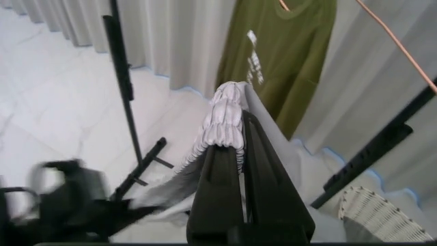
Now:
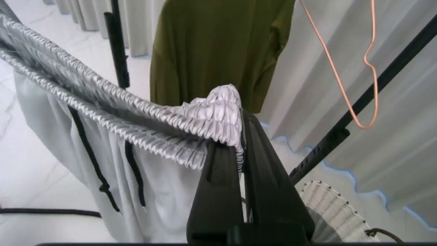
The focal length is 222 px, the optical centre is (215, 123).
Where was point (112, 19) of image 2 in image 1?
[111, 21]
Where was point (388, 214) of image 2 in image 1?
[422, 212]
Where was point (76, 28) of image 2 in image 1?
[67, 44]
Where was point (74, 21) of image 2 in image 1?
[65, 37]
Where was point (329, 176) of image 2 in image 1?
hidden
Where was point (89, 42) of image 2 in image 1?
[81, 58]
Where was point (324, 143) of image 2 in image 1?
[377, 144]
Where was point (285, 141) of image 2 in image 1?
[300, 143]
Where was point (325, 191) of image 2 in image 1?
[367, 198]
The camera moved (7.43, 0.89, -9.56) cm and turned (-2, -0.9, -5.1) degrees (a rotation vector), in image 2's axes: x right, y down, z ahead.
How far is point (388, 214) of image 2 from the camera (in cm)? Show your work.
Same point in image 1: (422, 212)
Lens distortion: small
With the camera's turn undone = (422, 212) rotated by (2, 0.9, 5.1) degrees = (417, 222)
Shift in x = 417 − 388 = 29 px
Pixels from centre = 417 − 215 = 202 px
Depth = (focal length × move right − pixels from centre × move ahead) ÷ shift = (222 × 7.43 − 202 × (-9.56)) ÷ 29 = (1649.46 − (-1931.12)) ÷ 29 = 3580.58 ÷ 29 = 123.5 cm
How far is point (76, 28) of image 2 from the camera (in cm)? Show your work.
Same point in image 1: (67, 44)
Lens distortion: small
With the camera's turn undone = (67, 44) rotated by (2, 0.9, 5.1) degrees = (78, 23)
Shift in y = 23 − 28 = -5 px, too small to triangulate
Estimated depth ≈ 180.4 cm
